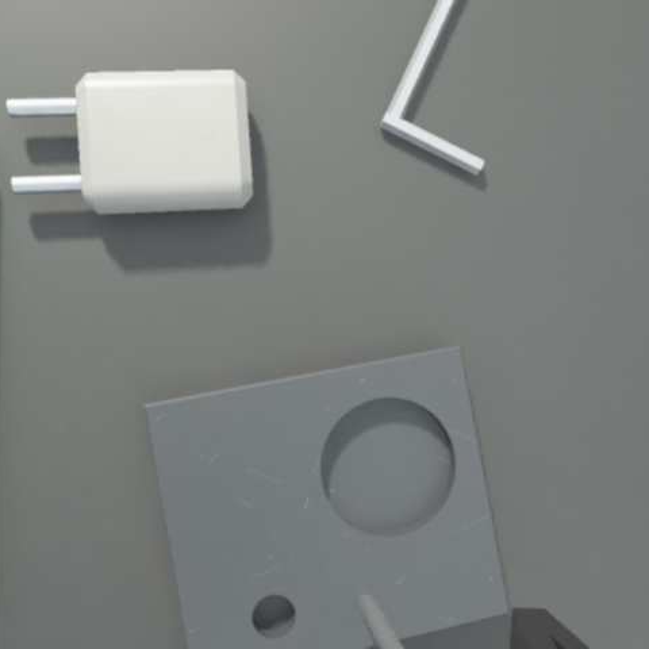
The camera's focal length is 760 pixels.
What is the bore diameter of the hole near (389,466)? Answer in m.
0.03 meters.
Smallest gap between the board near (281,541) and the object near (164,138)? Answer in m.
0.04 meters.
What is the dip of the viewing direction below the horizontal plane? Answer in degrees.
83°.
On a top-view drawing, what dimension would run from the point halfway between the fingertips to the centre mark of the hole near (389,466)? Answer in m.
0.04 meters.
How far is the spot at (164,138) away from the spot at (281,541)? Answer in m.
0.10 meters.
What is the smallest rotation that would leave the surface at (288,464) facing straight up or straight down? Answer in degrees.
0°.
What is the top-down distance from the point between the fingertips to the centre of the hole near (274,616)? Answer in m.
0.03 meters.
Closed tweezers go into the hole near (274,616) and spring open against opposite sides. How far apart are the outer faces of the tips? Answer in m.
0.01 meters.
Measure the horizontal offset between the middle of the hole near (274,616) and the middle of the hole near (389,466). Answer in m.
0.05 meters.
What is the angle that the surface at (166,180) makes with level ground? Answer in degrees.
5°.
